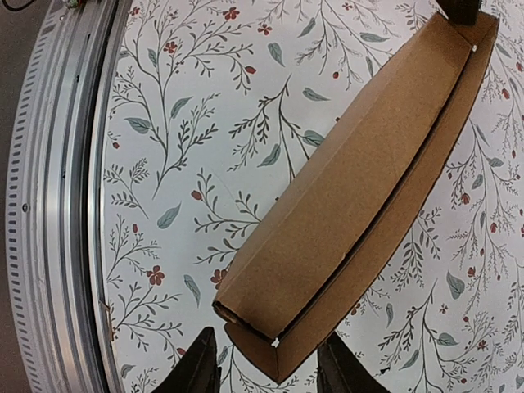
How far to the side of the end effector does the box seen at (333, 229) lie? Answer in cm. My estimate is 2.7 centimeters to the right.
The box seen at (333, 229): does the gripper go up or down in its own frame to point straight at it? It's up.
